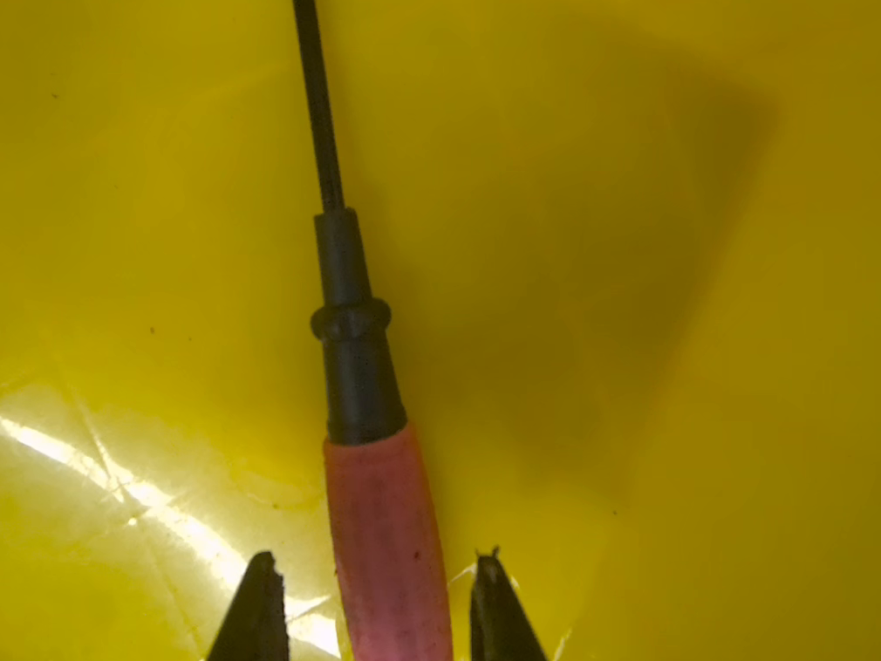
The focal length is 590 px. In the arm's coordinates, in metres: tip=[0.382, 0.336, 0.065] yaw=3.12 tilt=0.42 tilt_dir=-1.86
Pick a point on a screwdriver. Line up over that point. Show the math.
Screwdriver: at (387, 552)
Where the gripper would land: (401, 524)
Error right in the picture: about -0.002 m
Error up in the picture: about -0.005 m
Picture right, in the arm's axes = (cos(yaw), sin(yaw)) = (cos(3.12), sin(3.12)) = (-1.000, 0.022)
Picture up, in the arm's axes = (-sin(yaw), cos(yaw)) = (-0.022, -1.000)
Move = error right * picture right + error up * picture up = -0.002 * (-1.000, 0.022) + (-0.005) * (-0.022, -1.000) = (0.002, 0.005) m
New position = tip + move = (0.382, 0.336) + (0.002, 0.005) = (0.384, 0.341) m
Distance to move = sqrt(0.002^2 + 0.005^2) = 0.005 m
Lined up before the move (within 0.02 m)? 0.005 < 0.02, so yes
